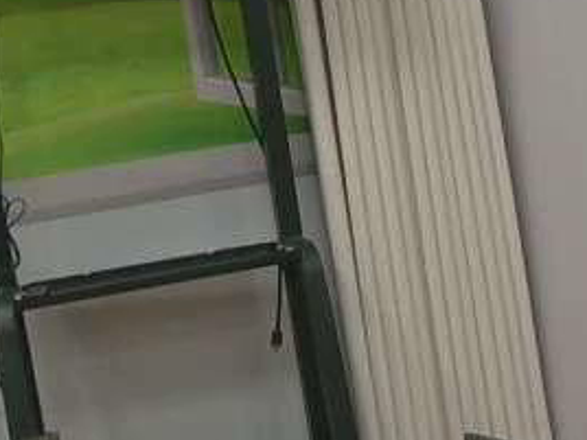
Point <364, 90> lies at roughly 1.6 m from the camera.
From the camera's viewpoint, the farther of point <248, 149> and point <318, 342> is point <248, 149>.
The photo places point <200, 22> at a depth of 1.7 m.
Going straight from point <248, 149> to point <200, 22> covers 0.3 m.
